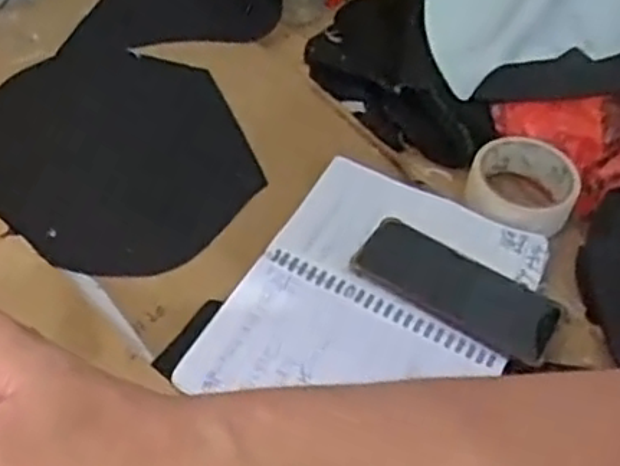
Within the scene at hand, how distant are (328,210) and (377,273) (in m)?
0.076

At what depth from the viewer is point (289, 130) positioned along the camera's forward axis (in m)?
0.785

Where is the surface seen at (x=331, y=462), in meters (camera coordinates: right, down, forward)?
(0.006, 0.076, 0.280)

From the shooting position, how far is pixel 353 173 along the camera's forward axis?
74.8 centimetres

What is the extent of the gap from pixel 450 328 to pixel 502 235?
0.382 ft

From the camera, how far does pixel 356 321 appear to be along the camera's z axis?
2.129ft

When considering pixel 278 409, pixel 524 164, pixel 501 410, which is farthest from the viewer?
pixel 524 164

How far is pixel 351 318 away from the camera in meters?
0.651

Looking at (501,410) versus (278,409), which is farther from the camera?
(501,410)

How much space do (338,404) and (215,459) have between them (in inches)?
2.24

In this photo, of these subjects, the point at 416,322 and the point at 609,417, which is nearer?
the point at 609,417

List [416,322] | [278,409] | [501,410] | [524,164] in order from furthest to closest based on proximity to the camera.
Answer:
[524,164] > [416,322] > [501,410] > [278,409]

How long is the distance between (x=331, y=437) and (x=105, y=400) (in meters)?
0.080

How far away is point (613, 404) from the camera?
327 millimetres

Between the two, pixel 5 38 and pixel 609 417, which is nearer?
pixel 609 417

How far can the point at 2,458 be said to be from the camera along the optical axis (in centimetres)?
22.3

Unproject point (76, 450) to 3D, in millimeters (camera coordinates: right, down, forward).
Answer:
(-68, 63, 236)

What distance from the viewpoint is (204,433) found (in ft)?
0.867

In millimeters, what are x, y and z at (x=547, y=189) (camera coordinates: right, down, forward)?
(220, -43, 792)

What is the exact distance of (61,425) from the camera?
0.236m

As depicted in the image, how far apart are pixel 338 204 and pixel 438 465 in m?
0.444

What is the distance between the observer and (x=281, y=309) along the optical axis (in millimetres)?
644

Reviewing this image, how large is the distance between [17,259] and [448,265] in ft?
1.136
